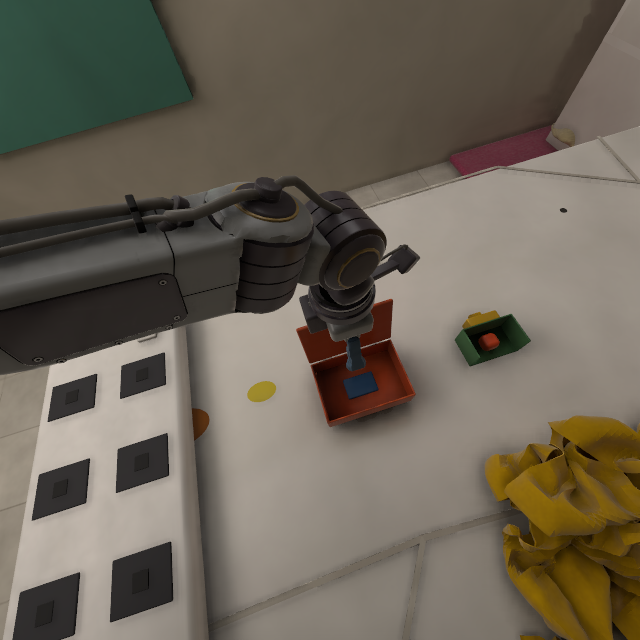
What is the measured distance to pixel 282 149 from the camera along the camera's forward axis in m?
1.51

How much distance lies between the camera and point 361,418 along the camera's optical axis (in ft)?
1.75

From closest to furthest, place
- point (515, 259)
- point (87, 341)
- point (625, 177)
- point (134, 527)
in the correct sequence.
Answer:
point (87, 341) < point (134, 527) < point (515, 259) < point (625, 177)

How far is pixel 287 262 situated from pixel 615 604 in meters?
0.60

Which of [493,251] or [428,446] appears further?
[493,251]

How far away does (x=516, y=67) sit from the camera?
4.907ft

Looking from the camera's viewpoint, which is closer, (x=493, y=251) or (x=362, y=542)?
(x=362, y=542)

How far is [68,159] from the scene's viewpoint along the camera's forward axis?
1.28m

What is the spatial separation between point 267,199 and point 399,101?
5.691ft

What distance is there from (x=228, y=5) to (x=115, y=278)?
143.7 cm

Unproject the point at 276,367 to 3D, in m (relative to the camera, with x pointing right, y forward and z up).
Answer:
(-0.090, 0.596, -0.099)

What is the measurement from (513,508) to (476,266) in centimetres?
46.6

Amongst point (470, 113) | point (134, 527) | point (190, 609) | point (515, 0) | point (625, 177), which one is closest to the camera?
point (190, 609)

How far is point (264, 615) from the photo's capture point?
422mm

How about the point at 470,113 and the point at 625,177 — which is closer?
the point at 625,177

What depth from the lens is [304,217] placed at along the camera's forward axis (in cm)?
17.7

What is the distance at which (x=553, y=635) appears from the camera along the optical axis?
38.1 centimetres

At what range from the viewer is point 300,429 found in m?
0.54

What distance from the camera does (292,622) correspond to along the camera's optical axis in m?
0.41

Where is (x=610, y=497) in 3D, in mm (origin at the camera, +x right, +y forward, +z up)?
(371, 367, -227)

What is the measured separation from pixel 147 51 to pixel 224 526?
4.951 feet

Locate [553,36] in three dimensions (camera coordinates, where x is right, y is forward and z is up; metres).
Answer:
(1.153, 1.420, 1.400)

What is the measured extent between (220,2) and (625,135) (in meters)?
1.36
